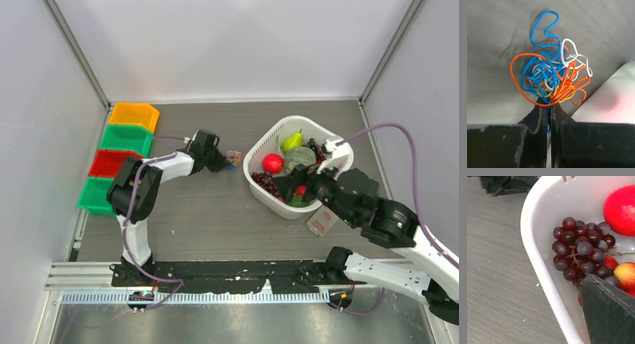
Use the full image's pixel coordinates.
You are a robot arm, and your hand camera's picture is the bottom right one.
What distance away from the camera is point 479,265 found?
0.510 m

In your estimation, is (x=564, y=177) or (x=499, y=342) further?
(x=499, y=342)

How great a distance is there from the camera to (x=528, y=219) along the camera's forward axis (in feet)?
1.177

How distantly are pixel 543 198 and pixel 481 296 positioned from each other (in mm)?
216

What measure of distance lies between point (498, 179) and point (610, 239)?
0.646ft

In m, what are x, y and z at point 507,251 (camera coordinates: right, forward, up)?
(-0.079, 0.509, 0.016)

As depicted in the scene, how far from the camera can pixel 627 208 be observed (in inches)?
16.38

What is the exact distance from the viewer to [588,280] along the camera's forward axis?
0.472 ft

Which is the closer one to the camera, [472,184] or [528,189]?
[528,189]

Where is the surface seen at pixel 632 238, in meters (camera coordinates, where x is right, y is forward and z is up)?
(0.126, 0.469, 0.035)

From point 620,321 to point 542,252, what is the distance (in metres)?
0.294

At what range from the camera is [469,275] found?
507 millimetres

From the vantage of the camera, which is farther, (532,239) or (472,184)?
(472,184)

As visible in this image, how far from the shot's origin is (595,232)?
0.422 m

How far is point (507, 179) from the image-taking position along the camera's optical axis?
0.440m

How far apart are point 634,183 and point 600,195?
0.179 ft

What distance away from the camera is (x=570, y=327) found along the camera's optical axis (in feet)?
1.006
